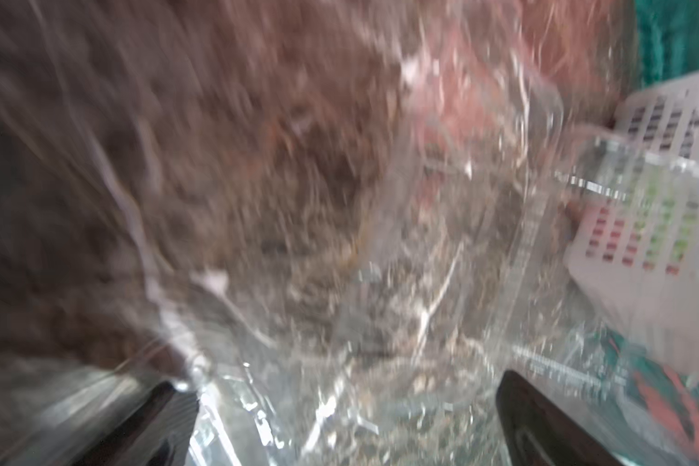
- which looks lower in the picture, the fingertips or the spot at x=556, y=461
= the spot at x=556, y=461
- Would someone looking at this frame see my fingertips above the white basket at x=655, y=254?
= no
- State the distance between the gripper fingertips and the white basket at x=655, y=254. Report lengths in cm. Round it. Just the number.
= 30
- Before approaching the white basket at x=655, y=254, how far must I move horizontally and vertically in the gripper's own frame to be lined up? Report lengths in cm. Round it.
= 26 right, 5 down
